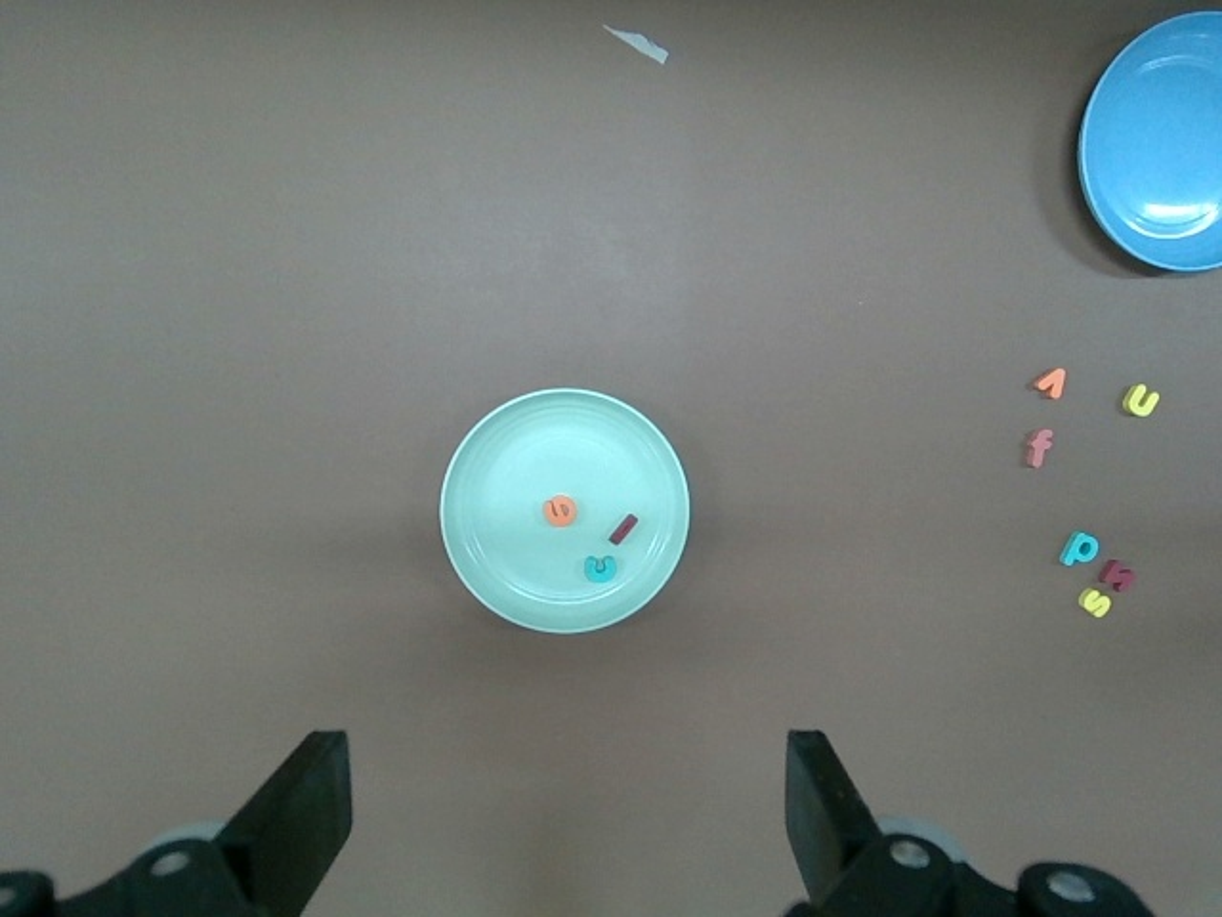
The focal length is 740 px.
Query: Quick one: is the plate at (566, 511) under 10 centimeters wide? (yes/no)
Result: No
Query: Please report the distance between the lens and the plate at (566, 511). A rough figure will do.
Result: Its depth is about 61 centimeters.
